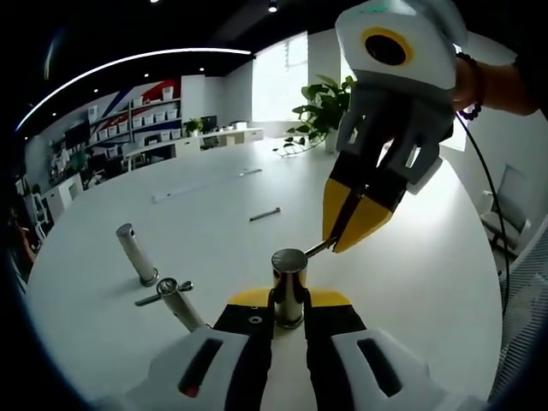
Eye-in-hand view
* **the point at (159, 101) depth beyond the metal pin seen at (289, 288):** 305 cm.
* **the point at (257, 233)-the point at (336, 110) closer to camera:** The point at (257, 233).
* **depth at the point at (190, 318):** 8 cm.
